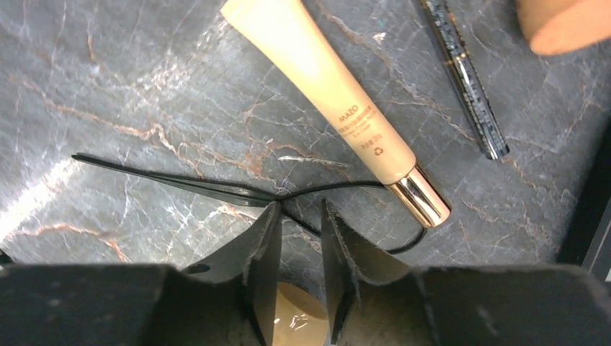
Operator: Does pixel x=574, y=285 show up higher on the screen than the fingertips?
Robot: no
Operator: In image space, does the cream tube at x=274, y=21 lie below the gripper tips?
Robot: no
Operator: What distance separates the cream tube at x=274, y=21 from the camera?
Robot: approx. 11.5 centimeters
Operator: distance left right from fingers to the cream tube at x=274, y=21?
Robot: left by 0.9 centimeters
